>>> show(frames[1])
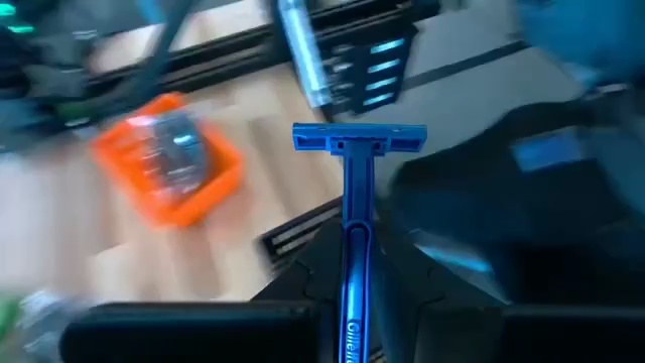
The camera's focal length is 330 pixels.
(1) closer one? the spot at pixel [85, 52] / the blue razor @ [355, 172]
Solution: blue razor @ [355, 172]
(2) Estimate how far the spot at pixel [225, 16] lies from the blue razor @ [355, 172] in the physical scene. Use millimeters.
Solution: 597
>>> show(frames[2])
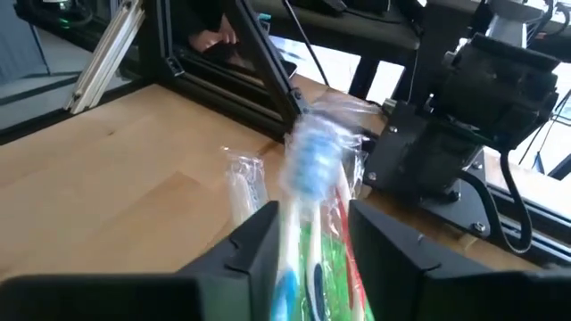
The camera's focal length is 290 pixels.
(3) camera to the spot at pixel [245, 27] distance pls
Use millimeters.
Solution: 286
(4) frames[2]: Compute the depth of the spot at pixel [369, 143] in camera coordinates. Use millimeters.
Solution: 337
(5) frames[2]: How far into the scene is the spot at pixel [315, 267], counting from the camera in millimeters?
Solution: 169
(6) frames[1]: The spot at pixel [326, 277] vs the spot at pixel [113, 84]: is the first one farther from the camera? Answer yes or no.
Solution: no
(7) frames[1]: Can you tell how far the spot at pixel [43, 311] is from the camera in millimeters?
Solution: 345
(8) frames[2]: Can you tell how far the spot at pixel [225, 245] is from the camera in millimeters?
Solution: 69
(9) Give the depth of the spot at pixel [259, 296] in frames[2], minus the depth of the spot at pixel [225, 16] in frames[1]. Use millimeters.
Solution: -513
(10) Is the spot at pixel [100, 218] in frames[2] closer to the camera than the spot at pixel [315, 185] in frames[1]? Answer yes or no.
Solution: yes
